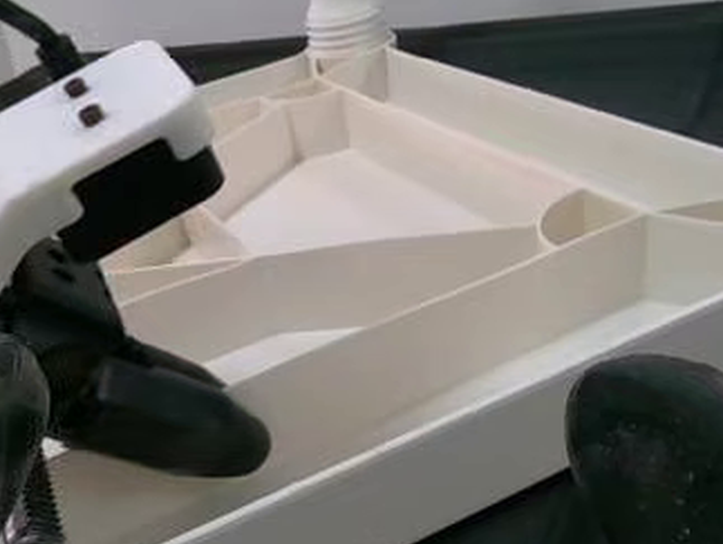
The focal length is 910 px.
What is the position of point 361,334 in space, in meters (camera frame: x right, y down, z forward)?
(-0.001, 0.019, 0.277)

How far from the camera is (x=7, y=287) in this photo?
0.20 m

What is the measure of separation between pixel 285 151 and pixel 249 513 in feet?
1.01

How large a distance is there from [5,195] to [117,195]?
24 millimetres

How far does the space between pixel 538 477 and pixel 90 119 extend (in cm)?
15.3

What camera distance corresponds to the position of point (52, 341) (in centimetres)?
20.3

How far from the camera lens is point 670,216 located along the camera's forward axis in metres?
0.31

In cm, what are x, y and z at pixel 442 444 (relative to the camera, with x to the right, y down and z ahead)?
(2.0, 4.5, 23.8)

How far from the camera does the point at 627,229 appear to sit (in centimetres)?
31.3

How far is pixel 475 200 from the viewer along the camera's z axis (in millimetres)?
425

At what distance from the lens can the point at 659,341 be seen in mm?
258

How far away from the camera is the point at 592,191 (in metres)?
0.36

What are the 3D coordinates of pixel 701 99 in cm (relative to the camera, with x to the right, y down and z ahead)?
(18.2, -9.3, 52.1)

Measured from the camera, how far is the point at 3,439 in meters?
0.08

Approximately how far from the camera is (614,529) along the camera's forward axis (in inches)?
3.78
